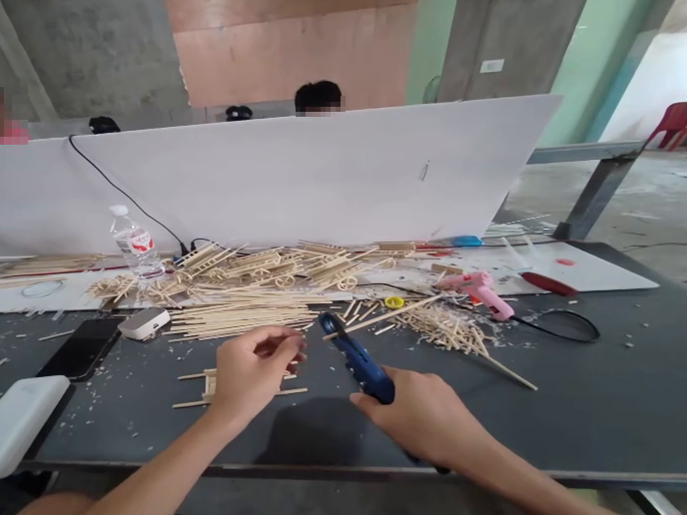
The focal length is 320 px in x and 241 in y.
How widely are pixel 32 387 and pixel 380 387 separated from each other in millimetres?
447

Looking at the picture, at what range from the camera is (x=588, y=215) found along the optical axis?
0.90 metres

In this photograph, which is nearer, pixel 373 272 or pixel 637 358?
pixel 637 358

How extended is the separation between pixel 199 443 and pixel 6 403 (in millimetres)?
312

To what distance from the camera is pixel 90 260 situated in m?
0.79

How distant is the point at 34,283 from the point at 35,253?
0.28 m

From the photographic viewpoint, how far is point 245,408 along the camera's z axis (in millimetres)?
264

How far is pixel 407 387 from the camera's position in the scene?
288 mm

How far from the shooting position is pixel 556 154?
78.2 centimetres

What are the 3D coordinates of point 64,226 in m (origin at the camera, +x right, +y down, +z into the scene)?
(-0.772, -0.118, 0.748)

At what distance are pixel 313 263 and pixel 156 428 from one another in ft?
1.57

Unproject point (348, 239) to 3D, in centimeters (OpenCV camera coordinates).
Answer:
(0.4, -6.6, 92.7)

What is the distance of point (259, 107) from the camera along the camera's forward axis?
2.85 meters

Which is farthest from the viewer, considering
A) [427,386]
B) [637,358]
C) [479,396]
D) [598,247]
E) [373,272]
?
[598,247]

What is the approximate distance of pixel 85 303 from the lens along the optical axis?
0.56 m

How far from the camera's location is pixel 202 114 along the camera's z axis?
3.57 meters

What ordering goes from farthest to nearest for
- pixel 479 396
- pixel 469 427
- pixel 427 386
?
pixel 479 396, pixel 427 386, pixel 469 427

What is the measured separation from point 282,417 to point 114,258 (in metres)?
0.80

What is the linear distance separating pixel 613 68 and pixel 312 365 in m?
10.10

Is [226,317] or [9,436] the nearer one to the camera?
[9,436]

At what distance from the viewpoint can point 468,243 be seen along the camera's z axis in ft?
3.03

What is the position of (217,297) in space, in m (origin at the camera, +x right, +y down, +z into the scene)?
(-0.254, 0.106, 0.597)
